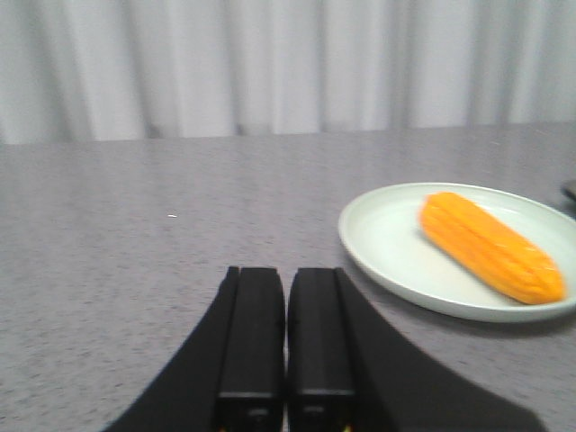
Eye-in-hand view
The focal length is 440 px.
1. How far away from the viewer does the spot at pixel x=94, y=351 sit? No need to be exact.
29 centimeters.
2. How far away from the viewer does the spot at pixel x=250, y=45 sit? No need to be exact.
69 centimeters.
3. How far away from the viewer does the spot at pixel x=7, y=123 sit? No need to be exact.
68 centimeters.
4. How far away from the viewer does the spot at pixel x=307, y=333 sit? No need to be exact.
9 centimeters.
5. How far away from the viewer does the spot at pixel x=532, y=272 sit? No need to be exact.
30 centimeters.
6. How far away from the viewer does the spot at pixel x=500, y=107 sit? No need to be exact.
75 centimeters.
